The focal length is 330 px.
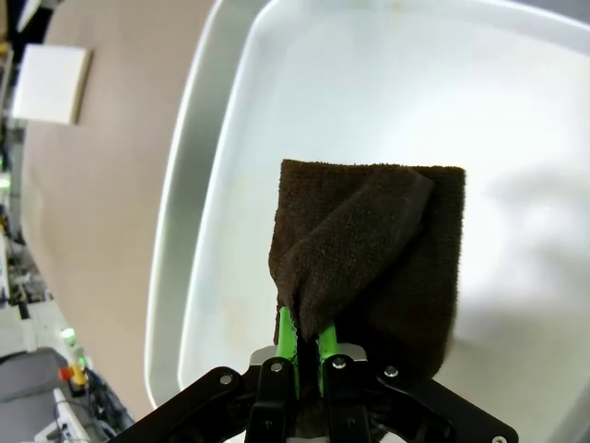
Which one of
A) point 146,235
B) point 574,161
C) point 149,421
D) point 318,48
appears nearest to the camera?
point 149,421

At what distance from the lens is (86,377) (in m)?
0.739

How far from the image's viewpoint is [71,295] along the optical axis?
43.0 centimetres

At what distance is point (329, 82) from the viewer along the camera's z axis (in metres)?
0.165

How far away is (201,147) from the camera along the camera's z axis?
20.6 centimetres

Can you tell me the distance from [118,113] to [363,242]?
0.303 m

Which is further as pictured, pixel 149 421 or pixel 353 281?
pixel 353 281

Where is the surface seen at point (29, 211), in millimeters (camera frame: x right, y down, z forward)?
(-621, -38, 611)

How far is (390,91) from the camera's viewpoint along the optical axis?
0.147m

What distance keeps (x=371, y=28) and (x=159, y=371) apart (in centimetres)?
27.8

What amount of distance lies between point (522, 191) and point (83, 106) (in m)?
0.477

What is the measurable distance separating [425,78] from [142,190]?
9.44 inches

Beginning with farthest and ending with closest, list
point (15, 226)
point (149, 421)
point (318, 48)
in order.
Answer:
point (15, 226), point (318, 48), point (149, 421)

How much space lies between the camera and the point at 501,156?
0.397 ft

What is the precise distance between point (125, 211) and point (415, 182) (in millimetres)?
272

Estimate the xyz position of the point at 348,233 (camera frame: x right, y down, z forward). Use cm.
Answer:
(2.0, 0.2, 12.4)

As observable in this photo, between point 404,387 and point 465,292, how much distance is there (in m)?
0.067

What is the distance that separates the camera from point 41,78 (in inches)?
13.61

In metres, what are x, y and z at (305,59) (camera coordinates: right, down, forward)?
(0.006, -0.094, 0.173)

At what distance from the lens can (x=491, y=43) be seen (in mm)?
116

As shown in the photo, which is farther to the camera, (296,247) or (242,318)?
(242,318)

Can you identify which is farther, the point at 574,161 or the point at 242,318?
the point at 242,318

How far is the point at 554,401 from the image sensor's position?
0.106m
